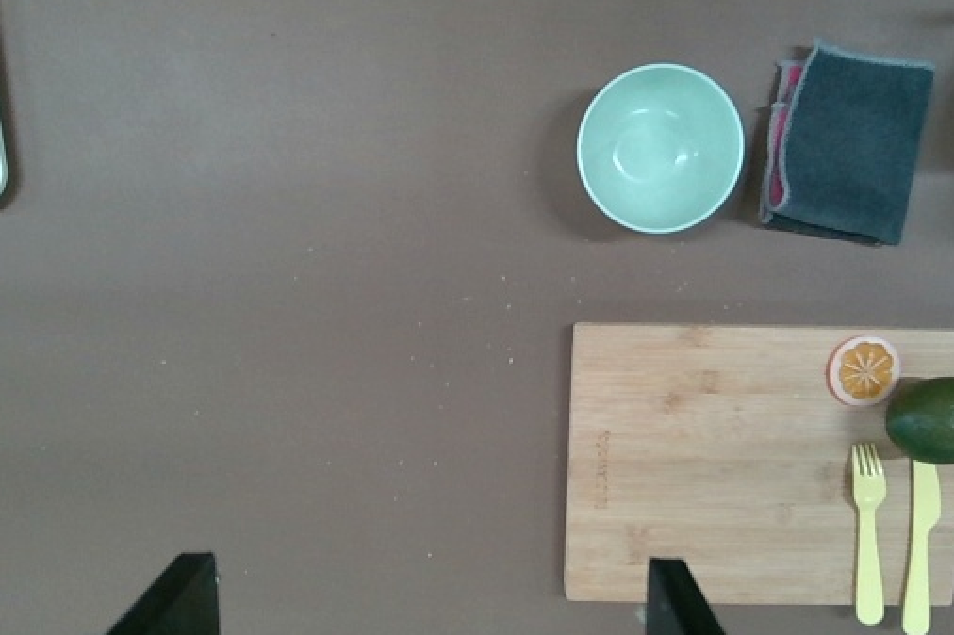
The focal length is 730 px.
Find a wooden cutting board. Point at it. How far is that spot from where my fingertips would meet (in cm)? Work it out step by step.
Where the fingertips would meet: at (439, 575), depth ≈ 16.4 cm
Wooden cutting board: at (711, 430), depth ≈ 59.2 cm
Ahead = object depth - fingertip depth = 59.2 - 16.4 = 42.8 cm
Right of the fingertips ≈ 19.3 cm
Down from the fingertips ≈ 3.8 cm
Straight-line distance = sqrt(ahead^2 + right^2 + down^2) = sqrt(42.8^2 + 19.3^2 + 3.8^2) = 47.1 cm
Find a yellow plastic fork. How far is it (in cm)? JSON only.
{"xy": [866, 462], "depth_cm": 58.4}
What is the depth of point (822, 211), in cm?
54.7
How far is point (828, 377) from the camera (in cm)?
58.1
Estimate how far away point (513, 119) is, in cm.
57.5
